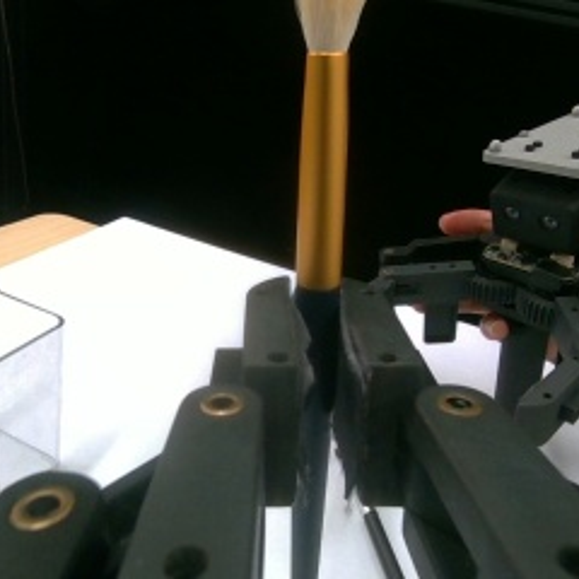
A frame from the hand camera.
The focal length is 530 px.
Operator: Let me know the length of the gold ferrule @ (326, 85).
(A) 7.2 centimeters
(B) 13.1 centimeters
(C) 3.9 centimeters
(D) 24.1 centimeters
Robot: (C) 3.9 centimeters
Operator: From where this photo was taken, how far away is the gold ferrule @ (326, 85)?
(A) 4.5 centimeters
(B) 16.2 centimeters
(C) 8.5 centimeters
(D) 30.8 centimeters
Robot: (C) 8.5 centimeters
